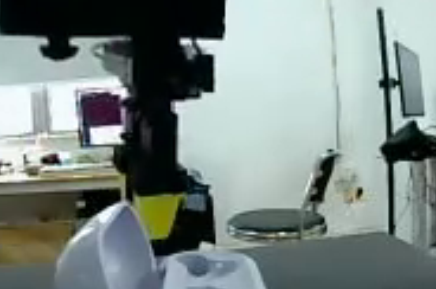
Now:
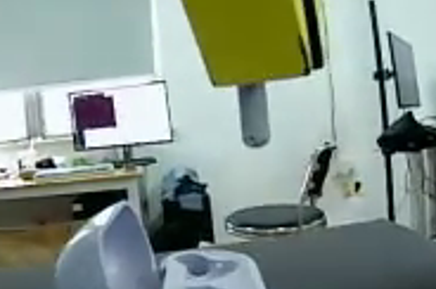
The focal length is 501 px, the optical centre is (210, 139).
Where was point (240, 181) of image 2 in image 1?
[243, 184]
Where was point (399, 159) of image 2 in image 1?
[401, 168]
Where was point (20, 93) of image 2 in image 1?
[27, 88]
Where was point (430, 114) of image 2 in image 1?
[433, 124]
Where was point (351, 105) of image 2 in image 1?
[356, 112]
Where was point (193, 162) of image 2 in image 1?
[197, 163]
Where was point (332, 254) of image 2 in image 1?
[330, 263]
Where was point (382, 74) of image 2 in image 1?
[388, 83]
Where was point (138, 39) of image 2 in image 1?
hidden
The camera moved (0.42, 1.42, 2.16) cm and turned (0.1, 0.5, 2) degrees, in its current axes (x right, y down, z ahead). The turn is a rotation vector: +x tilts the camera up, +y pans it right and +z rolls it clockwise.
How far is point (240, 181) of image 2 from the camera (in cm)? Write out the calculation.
Match in image 1: (243, 184)
Lens distortion: small
With the camera's turn undone = (243, 184) rotated by (-0.1, -0.5, -2) degrees = (240, 184)
Shift in y = 184 - 181 = 3 px, too small to triangulate
Estimated depth ≈ 288.7 cm
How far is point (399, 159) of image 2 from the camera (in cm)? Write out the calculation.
Match in image 1: (401, 168)
Lens distortion: too large to triangulate
Estimated depth ≈ 281.0 cm
